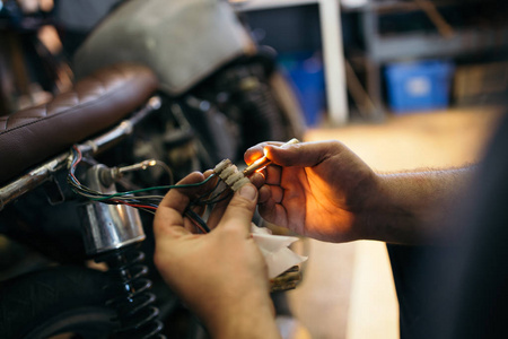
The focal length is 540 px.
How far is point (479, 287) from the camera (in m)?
0.448
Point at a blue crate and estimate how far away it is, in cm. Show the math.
Location: (306, 83)
Edge pixels: (296, 53), (318, 122)
Span in the image = sqrt((318 - 296)**2 + (122 - 53)**2) = 72 px
Real span ~ 33.6 cm
Depth = focal length * real span / span in the image = 540 * 33.6 / 72 = 252.0 cm
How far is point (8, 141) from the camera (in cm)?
57.8
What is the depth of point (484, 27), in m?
2.599
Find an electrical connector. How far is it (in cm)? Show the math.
Location: (230, 174)
Edge pixels: (217, 164), (242, 185)
Span in the image = sqrt((242 - 217)**2 + (185 - 164)**2) = 33 px
Real span ~ 3.3 cm
Depth = focal length * real span / span in the image = 540 * 3.3 / 33 = 54.0 cm
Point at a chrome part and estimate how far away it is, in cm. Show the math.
Location: (108, 219)
Edge pixels: (92, 167), (117, 248)
Span in the image = sqrt((117 - 92)**2 + (248 - 167)**2) = 85 px
Real span ~ 9.3 cm
Depth = focal length * real span / span in the image = 540 * 9.3 / 85 = 59.1 cm
